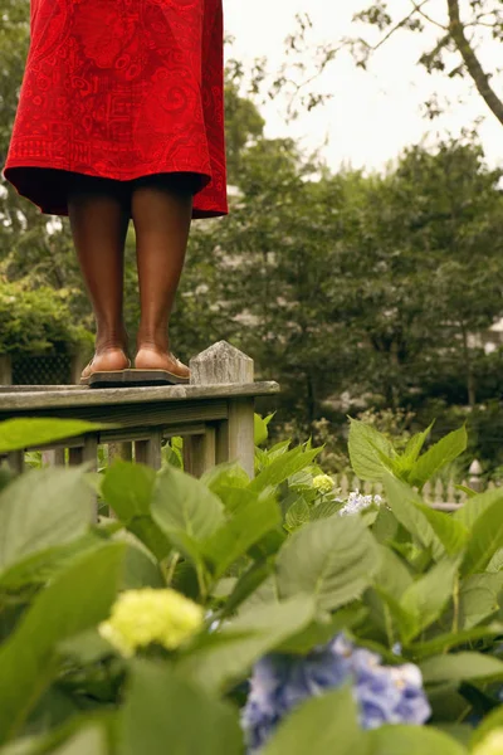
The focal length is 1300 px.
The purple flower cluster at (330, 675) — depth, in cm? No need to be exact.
116 centimetres.
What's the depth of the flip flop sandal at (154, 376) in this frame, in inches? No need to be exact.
Estimated at 81 inches.
